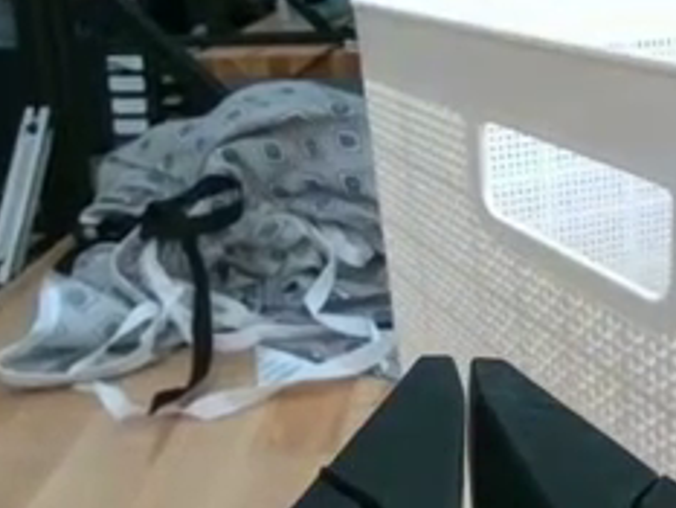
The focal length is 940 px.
- depth at the spot at (657, 439) (centimeters): 20.4
- further back: the spot at (233, 56) or the spot at (320, 399): spot at (233, 56)
- larger camera distance the spot at (665, 82) or the spot at (233, 74): spot at (233, 74)
